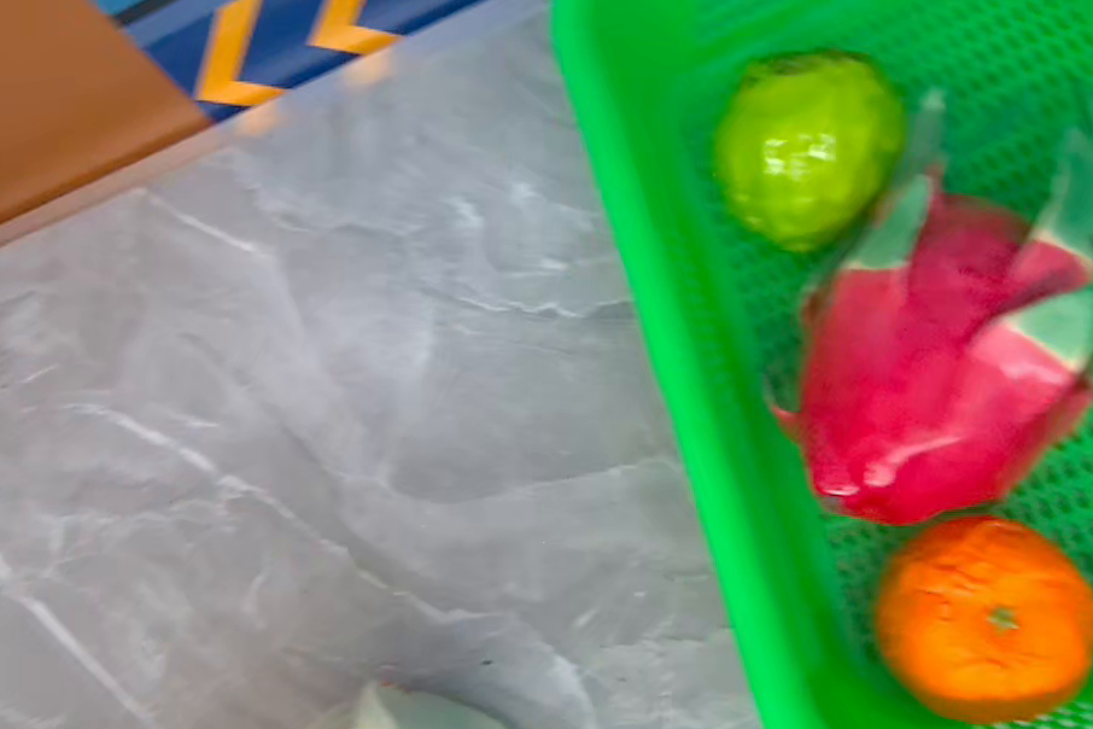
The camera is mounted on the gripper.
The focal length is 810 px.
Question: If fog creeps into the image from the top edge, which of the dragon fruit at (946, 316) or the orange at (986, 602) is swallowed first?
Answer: The dragon fruit.

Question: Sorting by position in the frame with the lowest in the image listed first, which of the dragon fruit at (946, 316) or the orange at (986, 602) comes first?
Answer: The orange.

